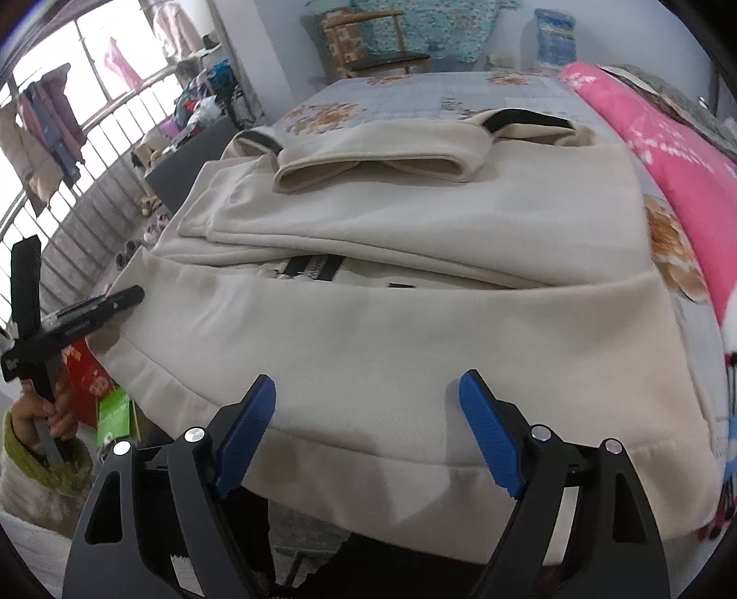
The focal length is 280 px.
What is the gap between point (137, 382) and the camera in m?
0.151

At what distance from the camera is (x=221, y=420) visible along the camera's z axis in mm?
80

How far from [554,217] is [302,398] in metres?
0.178

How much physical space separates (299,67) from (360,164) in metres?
1.797

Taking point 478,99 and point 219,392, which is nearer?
point 219,392

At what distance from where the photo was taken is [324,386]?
0.133m

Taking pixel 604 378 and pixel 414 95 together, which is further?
pixel 414 95

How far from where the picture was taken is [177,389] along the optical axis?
141 millimetres

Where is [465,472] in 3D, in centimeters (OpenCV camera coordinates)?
(4.1, 6.8, 9.6)

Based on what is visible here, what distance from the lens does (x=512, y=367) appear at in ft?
0.385

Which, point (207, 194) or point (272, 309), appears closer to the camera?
point (272, 309)

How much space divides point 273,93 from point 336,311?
188.4cm

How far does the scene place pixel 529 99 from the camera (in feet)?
1.004

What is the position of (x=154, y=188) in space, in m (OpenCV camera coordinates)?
(-1.094, -0.605, 1.081)

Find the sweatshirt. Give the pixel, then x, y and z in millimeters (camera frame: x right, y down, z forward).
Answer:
(415, 332), at (25, 13, 137)

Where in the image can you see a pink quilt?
[682, 161]

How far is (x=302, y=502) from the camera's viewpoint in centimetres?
10.3

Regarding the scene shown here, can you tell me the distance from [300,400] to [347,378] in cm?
2.6

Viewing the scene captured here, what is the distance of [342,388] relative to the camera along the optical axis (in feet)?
0.428
